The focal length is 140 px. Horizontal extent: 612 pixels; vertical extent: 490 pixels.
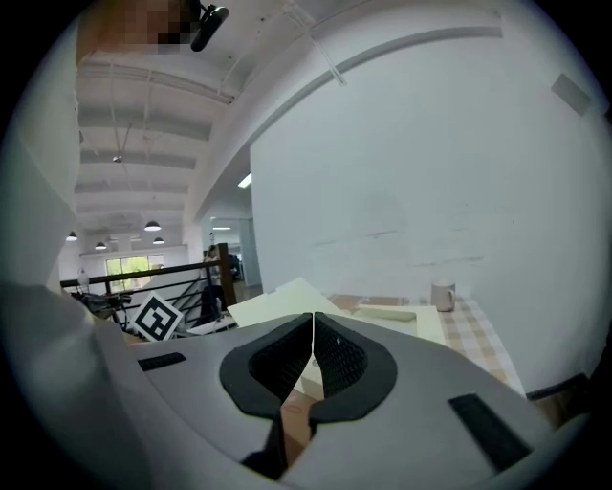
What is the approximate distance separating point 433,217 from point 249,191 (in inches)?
202.40

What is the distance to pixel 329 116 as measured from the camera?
70.0 centimetres

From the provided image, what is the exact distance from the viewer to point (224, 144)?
1650 millimetres

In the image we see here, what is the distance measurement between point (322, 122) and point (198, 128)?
10.535 feet

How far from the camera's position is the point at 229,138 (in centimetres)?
154.6

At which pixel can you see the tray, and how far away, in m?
(387,317), 0.389 m

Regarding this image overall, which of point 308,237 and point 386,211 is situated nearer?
point 386,211

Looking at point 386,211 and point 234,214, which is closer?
point 386,211

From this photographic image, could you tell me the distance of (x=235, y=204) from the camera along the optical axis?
14.136ft

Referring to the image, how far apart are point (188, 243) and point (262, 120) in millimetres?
5198

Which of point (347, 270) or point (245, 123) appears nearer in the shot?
point (347, 270)

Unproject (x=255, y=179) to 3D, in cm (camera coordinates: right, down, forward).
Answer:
(-49.9, -56.9, 120.6)

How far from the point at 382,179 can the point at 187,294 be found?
3666 millimetres

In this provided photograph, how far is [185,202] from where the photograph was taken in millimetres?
4526

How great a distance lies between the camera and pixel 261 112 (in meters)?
1.049

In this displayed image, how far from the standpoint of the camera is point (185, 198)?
4.254 metres

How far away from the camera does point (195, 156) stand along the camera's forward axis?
2.906 metres

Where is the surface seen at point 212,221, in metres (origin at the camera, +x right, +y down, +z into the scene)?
(-3.083, -0.645, 4.015)
